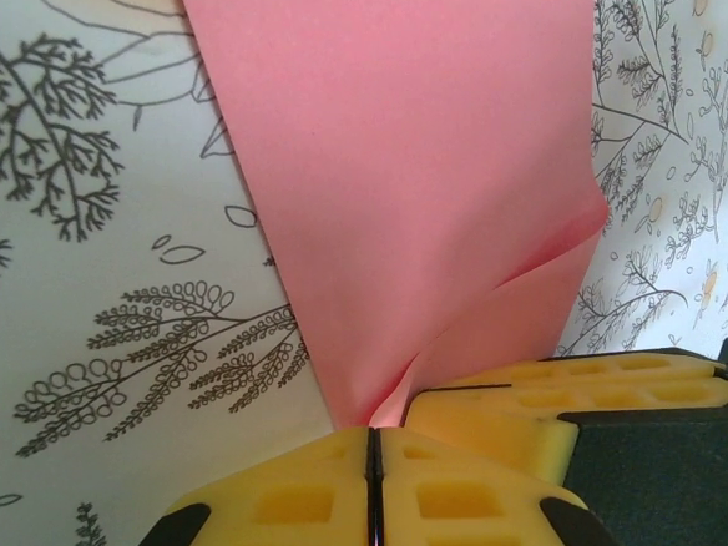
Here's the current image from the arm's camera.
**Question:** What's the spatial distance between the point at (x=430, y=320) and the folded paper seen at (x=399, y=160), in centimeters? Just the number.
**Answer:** 3.7

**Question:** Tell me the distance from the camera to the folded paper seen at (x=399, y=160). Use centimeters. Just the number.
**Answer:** 9.0

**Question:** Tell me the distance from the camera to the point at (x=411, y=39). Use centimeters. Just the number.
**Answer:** 8.4

